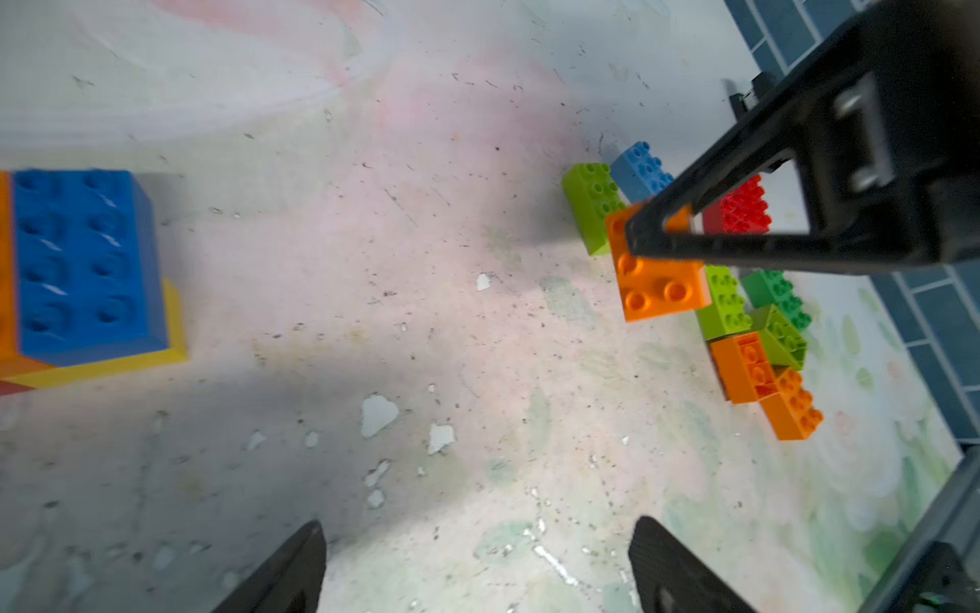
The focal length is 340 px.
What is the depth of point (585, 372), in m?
0.230
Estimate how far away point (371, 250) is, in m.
0.199
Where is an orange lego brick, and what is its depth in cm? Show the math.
Location: (746, 373)
Endpoints: (720, 376), (767, 359)
Apparent span = √((767 - 720)² + (376 - 359)²) = 50 px
Physical span ≈ 4.0 cm
Distance = focal length × physical span / apparent span = 340 × 4.0 / 50 = 27.2 cm
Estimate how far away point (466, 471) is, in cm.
18.4
